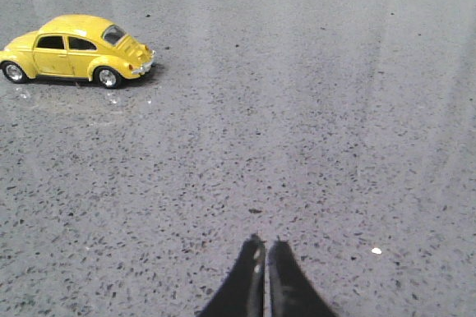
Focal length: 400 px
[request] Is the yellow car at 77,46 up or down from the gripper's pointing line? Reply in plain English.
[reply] You'd move up.
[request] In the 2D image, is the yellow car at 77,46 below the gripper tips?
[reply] No.
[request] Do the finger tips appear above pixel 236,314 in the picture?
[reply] Yes.
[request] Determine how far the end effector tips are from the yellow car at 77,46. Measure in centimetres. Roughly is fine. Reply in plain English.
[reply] Distance from the fingertips to the yellow car at 77,46: 23 cm.
